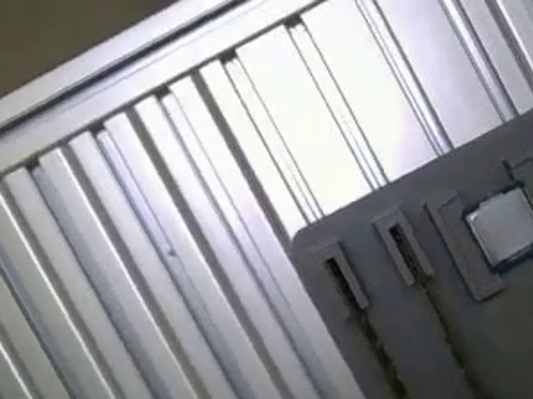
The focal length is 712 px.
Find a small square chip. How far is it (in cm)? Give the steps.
Location: (510, 225)
Edges: (490, 197), (522, 255)
Span in the image = √((522 - 490)² + (255 - 197)²) = 66 px
Real span ≈ 3.4 cm
Depth = focal length × real span / span in the image = 712 × 3.4 / 66 = 36.7 cm
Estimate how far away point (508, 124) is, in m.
0.372
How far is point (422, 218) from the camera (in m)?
0.370
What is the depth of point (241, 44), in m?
0.376
